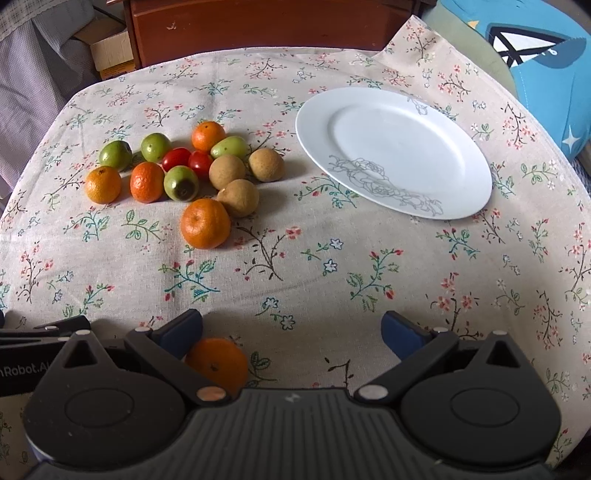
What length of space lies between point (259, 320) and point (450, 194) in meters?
0.187

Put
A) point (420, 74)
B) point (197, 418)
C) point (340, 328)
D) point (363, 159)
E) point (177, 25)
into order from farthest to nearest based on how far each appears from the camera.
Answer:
point (420, 74)
point (177, 25)
point (363, 159)
point (340, 328)
point (197, 418)

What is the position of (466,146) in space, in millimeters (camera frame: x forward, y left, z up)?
(247, -196, 114)

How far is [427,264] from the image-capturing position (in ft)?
0.597

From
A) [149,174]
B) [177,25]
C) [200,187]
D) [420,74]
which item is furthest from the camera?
[420,74]

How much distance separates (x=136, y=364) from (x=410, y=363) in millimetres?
84

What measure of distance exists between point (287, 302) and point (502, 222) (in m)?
0.224

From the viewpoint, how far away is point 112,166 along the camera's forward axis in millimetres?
200

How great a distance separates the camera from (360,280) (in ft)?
0.571

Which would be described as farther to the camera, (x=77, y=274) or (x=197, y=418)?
(x=77, y=274)

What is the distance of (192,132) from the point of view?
0.223 m

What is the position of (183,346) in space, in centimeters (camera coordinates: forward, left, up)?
(11.1, 4.9, -4.4)

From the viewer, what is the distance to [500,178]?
0.778 ft

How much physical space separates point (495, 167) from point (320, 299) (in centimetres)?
25.5

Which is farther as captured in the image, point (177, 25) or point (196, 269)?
point (177, 25)

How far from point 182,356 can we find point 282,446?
0.085 meters

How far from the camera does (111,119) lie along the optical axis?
0.867 ft

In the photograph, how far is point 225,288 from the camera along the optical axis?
0.545 feet

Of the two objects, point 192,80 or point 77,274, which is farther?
point 192,80

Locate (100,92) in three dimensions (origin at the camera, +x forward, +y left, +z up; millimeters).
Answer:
(299, 298, 243)

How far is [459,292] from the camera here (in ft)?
0.557

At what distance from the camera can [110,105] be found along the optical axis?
0.926ft

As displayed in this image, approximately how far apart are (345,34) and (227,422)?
0.482 meters
